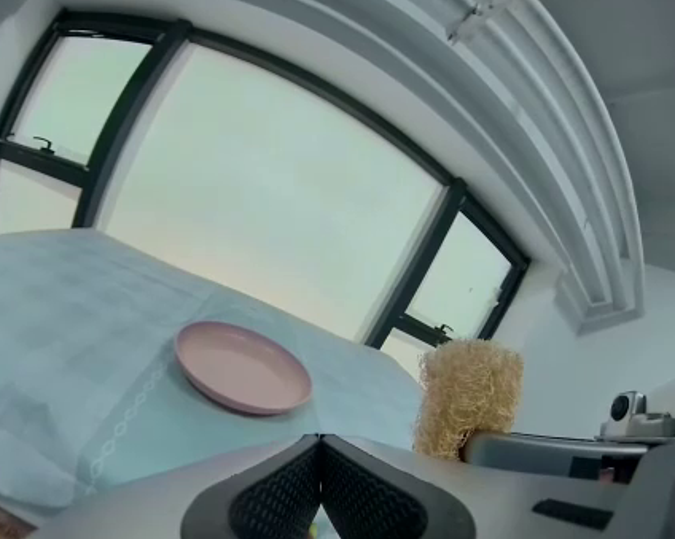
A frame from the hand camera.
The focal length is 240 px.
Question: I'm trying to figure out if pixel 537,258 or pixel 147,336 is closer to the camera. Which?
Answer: Pixel 147,336.

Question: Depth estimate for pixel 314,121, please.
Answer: Approx. 114.2 centimetres.

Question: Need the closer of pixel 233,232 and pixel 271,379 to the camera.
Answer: Pixel 271,379.

